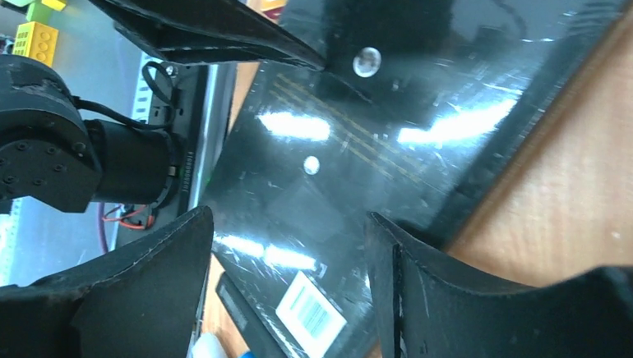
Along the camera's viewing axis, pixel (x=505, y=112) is 13 cm out.
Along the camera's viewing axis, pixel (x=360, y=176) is 17 cm out.
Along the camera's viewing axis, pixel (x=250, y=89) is 22 cm out.
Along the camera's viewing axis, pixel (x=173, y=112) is 30 cm out.
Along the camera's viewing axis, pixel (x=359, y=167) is 17 cm out.
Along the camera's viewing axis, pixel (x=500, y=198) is 16 cm out.
